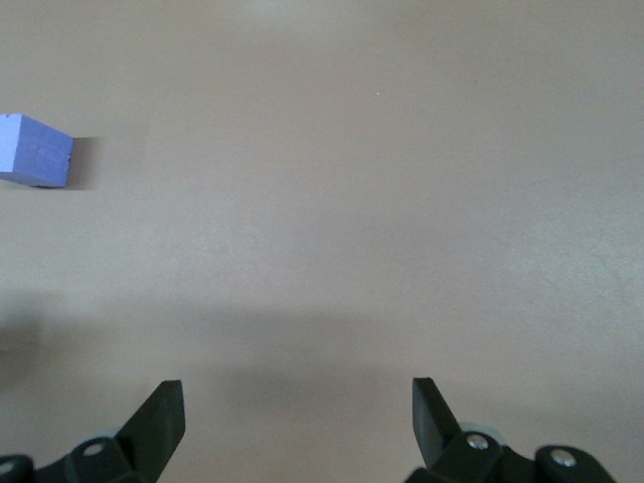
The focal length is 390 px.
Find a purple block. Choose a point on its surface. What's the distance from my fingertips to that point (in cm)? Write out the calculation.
Where the fingertips would meet: at (298, 384), depth ≈ 16.4 cm
Purple block: at (35, 151), depth ≈ 39.2 cm
Ahead = object depth - fingertip depth = 39.2 - 16.4 = 22.8 cm
Right of the fingertips ≈ -28.2 cm
Down from the fingertips ≈ -15.3 cm
Total distance = √(ahead² + right² + down²) = √(22.8² + (-28.2)² + (-15.3)²) = 39.4 cm
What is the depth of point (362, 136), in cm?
34.5
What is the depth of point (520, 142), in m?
0.308
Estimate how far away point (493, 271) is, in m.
0.303
